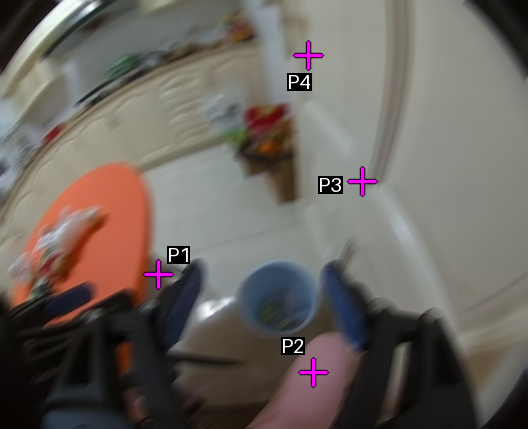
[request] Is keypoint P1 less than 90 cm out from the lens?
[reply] Yes
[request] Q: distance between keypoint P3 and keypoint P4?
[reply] 29.8 cm
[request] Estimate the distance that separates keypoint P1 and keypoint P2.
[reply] 41.8 cm
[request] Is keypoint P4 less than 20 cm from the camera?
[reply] No
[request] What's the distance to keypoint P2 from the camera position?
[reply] 27.1 cm
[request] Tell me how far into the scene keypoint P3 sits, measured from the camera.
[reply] 28.9 cm
